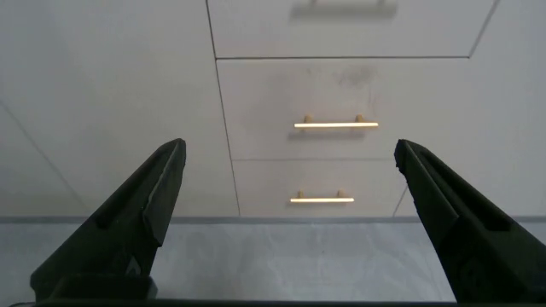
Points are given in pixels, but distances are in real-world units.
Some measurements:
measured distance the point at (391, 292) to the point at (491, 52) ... 55.9 cm.
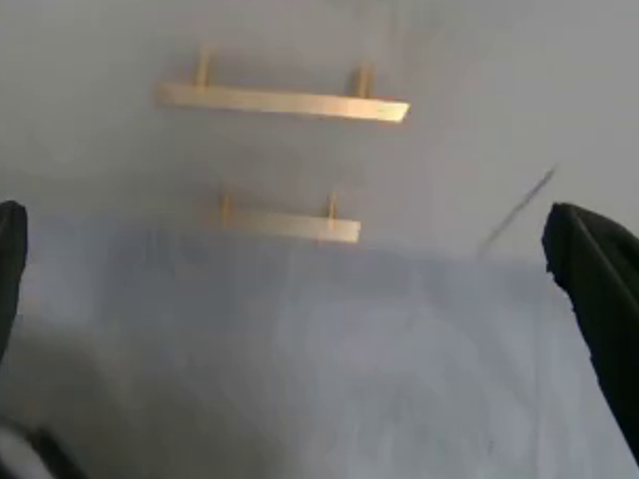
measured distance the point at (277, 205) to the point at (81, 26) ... 27.5 cm.
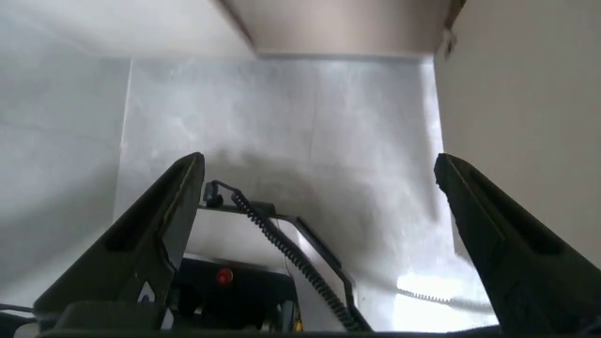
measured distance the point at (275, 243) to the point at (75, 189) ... 58.0 cm.
